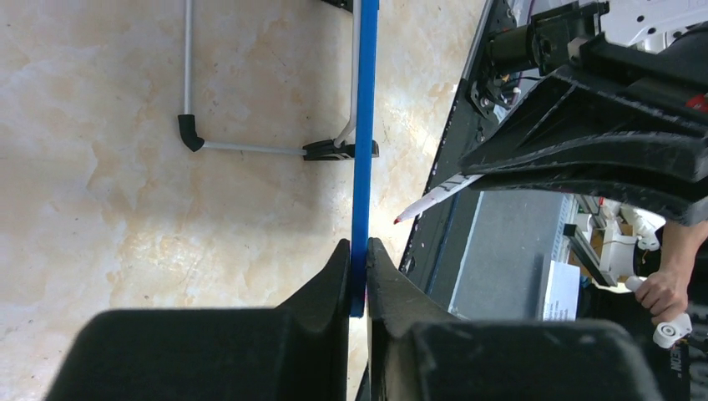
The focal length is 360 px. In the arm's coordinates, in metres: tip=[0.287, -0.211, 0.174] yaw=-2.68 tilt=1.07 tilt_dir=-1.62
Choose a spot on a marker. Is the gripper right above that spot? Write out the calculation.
Marker: pixel (461, 180)
Where the gripper would land: (215, 225)
Error right in the image ≈ 0.112 m
Error up in the image ≈ 0.032 m
Image right, in the arm's axes = (cos(yaw), sin(yaw)) = (cos(-2.68), sin(-2.68)) = (-0.895, -0.445)
Image up, in the arm's axes = (-sin(yaw), cos(yaw)) = (0.445, -0.895)
Move = error right × image right + error up × image up = 0.112 × (-0.895, -0.445) + 0.032 × (0.445, -0.895) = (-0.086, -0.078) m
New position = tip + move = (0.287, -0.211) + (-0.086, -0.078) = (0.201, -0.289) m
Distance to move = √((-0.086)² + (-0.078)²) = 0.116 m
Lined up (within 0.02 m)? 0.116 ≥ 0.02, so no
